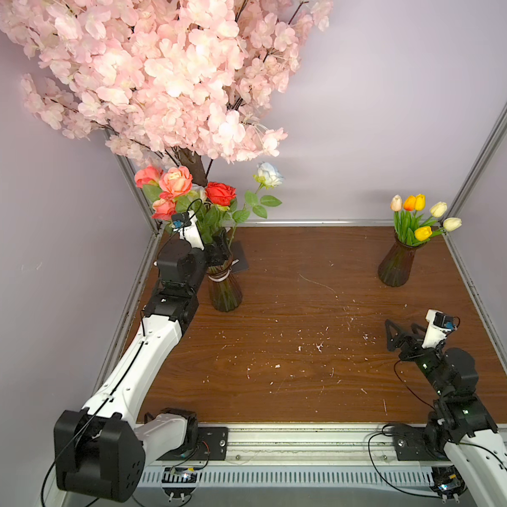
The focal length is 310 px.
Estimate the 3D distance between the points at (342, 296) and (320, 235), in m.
0.280
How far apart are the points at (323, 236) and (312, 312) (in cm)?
34.5
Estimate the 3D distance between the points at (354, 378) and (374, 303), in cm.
25.5
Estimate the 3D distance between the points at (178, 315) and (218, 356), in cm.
39.8
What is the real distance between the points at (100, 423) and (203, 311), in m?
0.572
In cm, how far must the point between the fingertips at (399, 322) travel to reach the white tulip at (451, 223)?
30.3
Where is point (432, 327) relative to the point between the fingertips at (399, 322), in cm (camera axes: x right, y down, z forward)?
3.8, -1.3, -10.2
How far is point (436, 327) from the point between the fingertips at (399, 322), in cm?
11.8
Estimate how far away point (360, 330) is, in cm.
94.2
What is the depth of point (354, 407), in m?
0.806
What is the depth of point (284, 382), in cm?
84.5
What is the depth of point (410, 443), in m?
0.738
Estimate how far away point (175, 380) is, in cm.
87.6
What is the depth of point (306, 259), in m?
1.116
